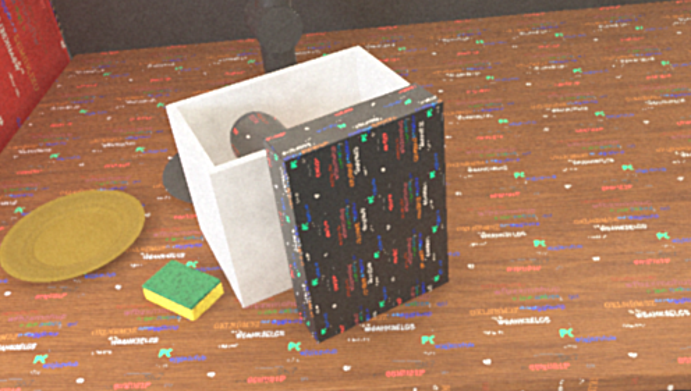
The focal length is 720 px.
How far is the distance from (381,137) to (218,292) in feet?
1.156

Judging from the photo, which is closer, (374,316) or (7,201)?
(374,316)

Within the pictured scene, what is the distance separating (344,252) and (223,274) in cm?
25.5

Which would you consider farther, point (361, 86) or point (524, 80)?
point (524, 80)

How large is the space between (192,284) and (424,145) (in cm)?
38.1

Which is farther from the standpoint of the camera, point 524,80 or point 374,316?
point 524,80

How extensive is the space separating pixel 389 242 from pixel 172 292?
1.024ft

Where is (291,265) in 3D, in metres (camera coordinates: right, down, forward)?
(-0.065, 0.085, 0.877)

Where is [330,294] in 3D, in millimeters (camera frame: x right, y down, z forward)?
(-18, 120, 870)

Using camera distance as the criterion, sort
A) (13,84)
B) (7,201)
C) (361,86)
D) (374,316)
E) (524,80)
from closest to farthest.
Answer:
(374,316), (361,86), (7,201), (524,80), (13,84)

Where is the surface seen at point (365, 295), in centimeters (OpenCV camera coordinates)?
(2.5, 12.6, 90.1)

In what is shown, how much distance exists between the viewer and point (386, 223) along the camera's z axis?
0.856 metres

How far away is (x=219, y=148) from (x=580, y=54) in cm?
80.0

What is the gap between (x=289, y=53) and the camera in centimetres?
135.9

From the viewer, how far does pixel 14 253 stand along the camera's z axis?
1.099 meters

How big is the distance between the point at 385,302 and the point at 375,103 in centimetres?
26.7

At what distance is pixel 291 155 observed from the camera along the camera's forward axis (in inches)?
29.41

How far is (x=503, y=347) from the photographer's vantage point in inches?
34.25

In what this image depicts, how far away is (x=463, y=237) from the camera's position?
3.408ft

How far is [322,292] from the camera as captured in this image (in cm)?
86.2

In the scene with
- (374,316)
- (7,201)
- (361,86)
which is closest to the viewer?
(374,316)

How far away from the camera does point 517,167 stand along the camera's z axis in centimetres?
116.2

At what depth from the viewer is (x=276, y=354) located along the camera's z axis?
2.947ft
